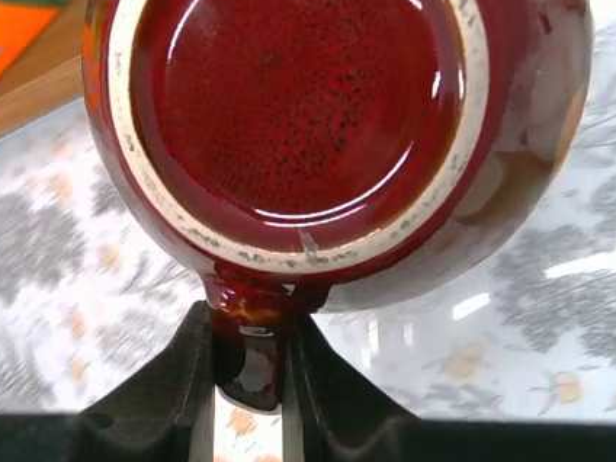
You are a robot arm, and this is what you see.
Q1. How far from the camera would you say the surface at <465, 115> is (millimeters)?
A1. about 81 mm

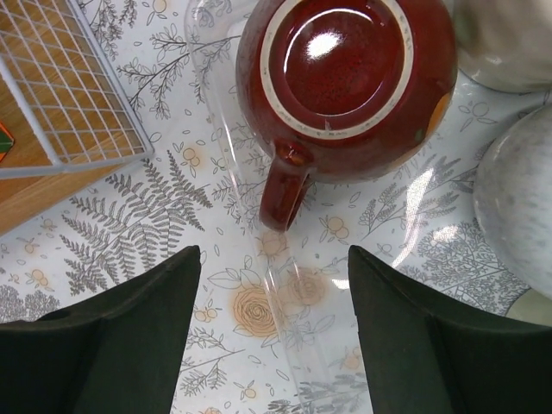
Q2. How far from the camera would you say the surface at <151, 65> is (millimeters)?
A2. about 220 mm

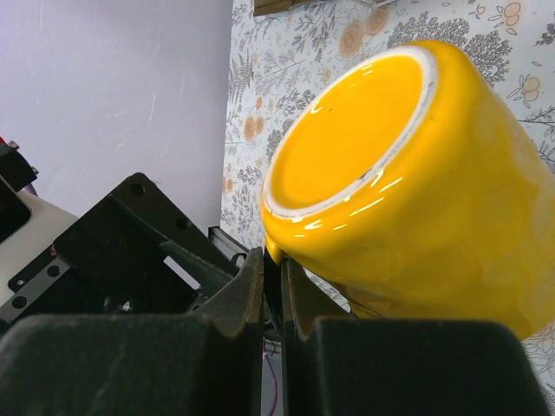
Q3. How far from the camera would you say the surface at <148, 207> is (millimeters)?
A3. about 189 mm

